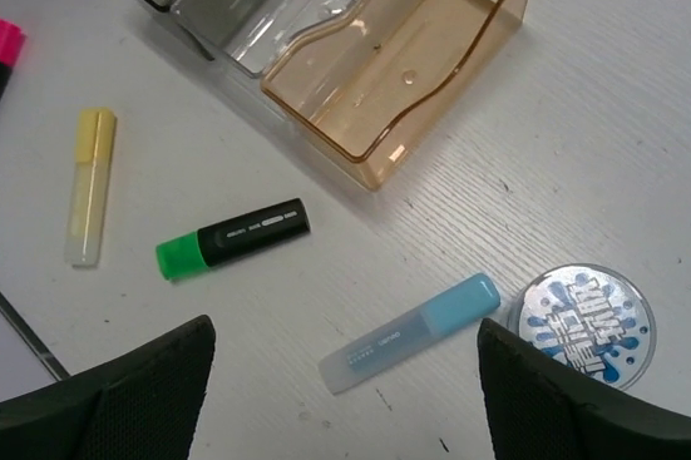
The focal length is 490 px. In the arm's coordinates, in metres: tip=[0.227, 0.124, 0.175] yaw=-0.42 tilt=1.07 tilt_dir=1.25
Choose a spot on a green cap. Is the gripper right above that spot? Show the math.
Green cap: at (179, 255)
Going straight down, the gripper lands at: (397, 346)
Offset right in the picture ≈ -0.145 m
Offset up in the picture ≈ 0.059 m
Picture right, in the arm's axes = (cos(yaw), sin(yaw)) = (cos(-0.42), sin(-0.42)) = (0.913, -0.408)
Picture up, in the arm's axes = (-sin(yaw), cos(yaw)) = (0.408, 0.913)
Move = offset right * picture right + offset up * picture up = -0.145 * (0.913, -0.408) + 0.059 * (0.408, 0.913) = (-0.108, 0.113) m
New position = tip + move = (0.227, 0.124) + (-0.108, 0.113) = (0.119, 0.237) m
Length of the move = sqrt((-0.108)^2 + 0.113^2) = 0.156 m
Lined up (within 0.02 m)? 0.156 >= 0.02, so no
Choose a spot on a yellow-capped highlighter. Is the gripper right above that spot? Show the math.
Yellow-capped highlighter: at (98, 122)
Going straight down, the gripper lands at: (397, 346)
Offset right in the picture ≈ -0.220 m
Offset up in the picture ≈ 0.161 m
Picture right, in the arm's axes = (cos(yaw), sin(yaw)) = (cos(-0.42), sin(-0.42)) = (0.913, -0.408)
Picture up, in the arm's axes = (-sin(yaw), cos(yaw)) = (0.408, 0.913)
Move = offset right * picture right + offset up * picture up = -0.220 * (0.913, -0.408) + 0.161 * (0.408, 0.913) = (-0.135, 0.237) m
New position = tip + move = (0.227, 0.124) + (-0.135, 0.237) = (0.092, 0.361) m
Length of the move = sqrt((-0.135)^2 + 0.237^2) = 0.273 m
Lined up (within 0.02 m)? 0.273 >= 0.02, so no
